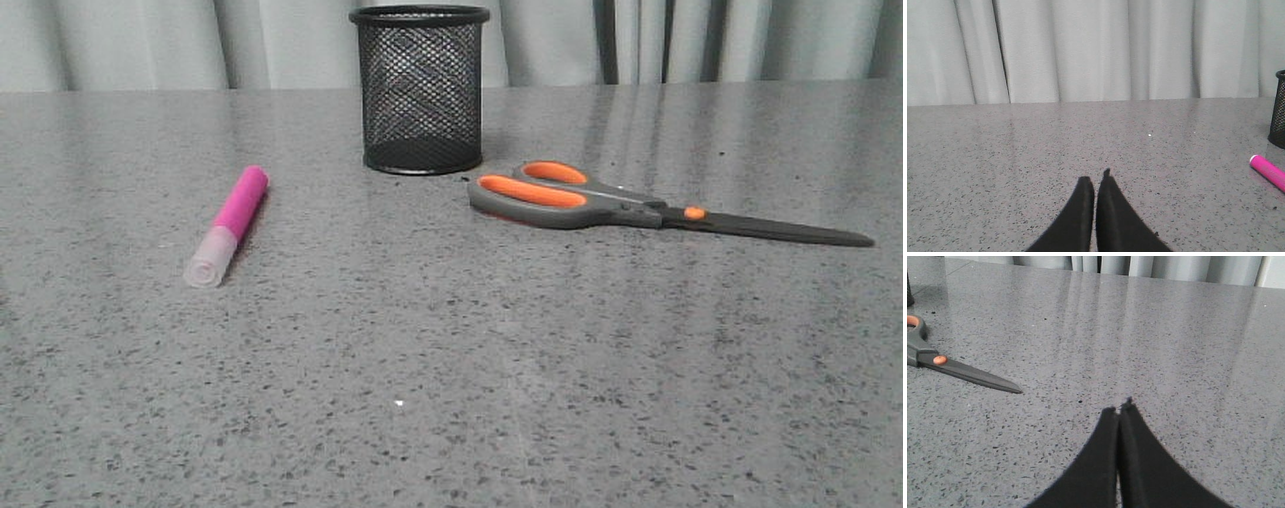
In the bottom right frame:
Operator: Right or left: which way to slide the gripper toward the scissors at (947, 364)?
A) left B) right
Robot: A
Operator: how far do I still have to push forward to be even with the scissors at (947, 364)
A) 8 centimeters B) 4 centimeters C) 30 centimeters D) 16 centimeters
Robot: D
